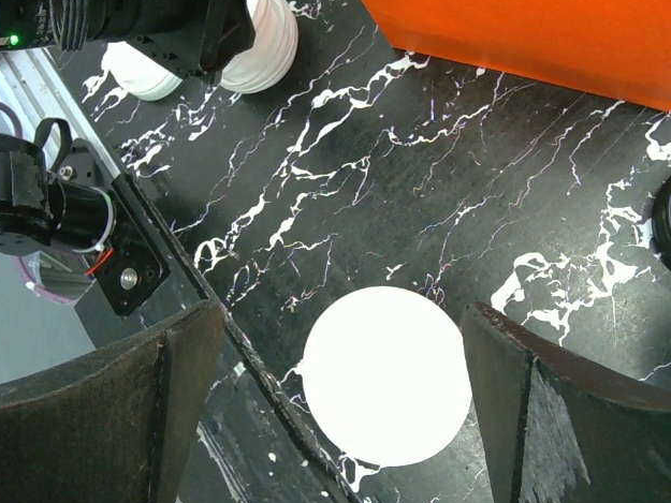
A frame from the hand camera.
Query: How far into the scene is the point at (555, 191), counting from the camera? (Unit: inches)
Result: approximately 12.2 inches
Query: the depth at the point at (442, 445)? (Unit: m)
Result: approximately 0.214 meters
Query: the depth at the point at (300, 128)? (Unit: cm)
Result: approximately 40.2 centimeters
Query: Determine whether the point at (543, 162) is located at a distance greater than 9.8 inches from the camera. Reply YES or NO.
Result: YES
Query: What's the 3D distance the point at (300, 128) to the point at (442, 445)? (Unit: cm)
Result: approximately 28.4 centimeters
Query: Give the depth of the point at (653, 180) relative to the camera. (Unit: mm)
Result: approximately 287 millimeters
